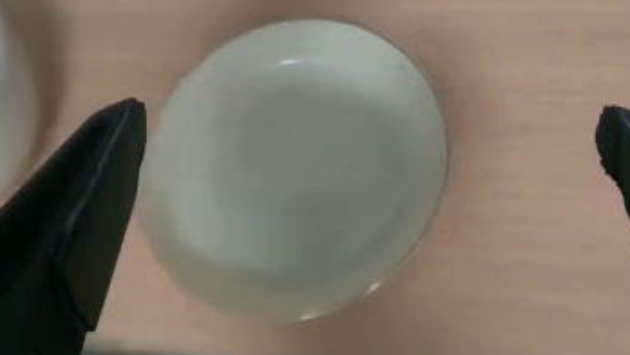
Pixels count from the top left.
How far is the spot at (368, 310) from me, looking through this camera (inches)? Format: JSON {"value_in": 10}
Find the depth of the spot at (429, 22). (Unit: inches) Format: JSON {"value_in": 12}
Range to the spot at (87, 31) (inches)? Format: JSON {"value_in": 14}
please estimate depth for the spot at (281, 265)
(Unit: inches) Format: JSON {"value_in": 10}
